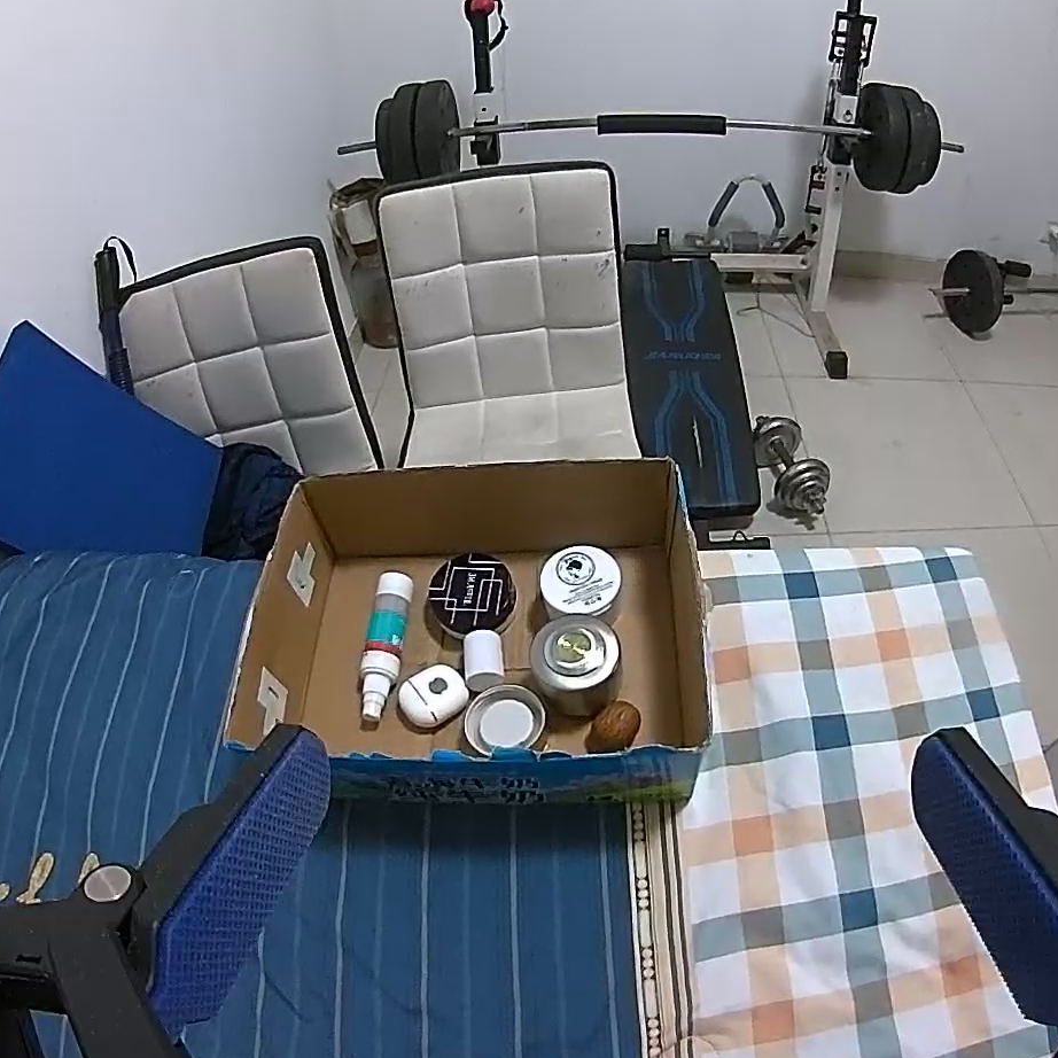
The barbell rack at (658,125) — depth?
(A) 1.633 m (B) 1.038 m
(A) 1.633 m
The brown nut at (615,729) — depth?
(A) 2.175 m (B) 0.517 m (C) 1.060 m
(B) 0.517 m
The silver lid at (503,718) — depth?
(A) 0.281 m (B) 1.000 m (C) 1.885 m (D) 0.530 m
(D) 0.530 m
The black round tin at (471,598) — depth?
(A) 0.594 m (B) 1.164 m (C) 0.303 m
(A) 0.594 m
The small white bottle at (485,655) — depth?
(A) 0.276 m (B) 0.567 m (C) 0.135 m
(B) 0.567 m
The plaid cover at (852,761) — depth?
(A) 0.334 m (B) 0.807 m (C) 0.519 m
(C) 0.519 m
